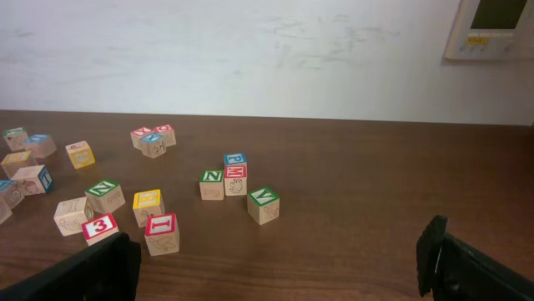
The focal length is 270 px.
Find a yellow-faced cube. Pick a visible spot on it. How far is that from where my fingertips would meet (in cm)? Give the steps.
Where the fingertips would meet: at (264, 249), depth ≈ 9.5 cm
Yellow-faced cube: at (148, 207), depth ≈ 31.7 cm
Forward = object depth - fingertip depth = 31.7 - 9.5 = 22.2 cm
Right of the fingertips ≈ -13.6 cm
Down from the fingertips ≈ 3.3 cm
Straight-line distance = √(forward² + right² + down²) = √(22.2² + (-13.6)² + 3.3²) = 26.2 cm
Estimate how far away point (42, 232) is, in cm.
31.8
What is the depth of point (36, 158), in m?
0.459
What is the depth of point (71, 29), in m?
0.549
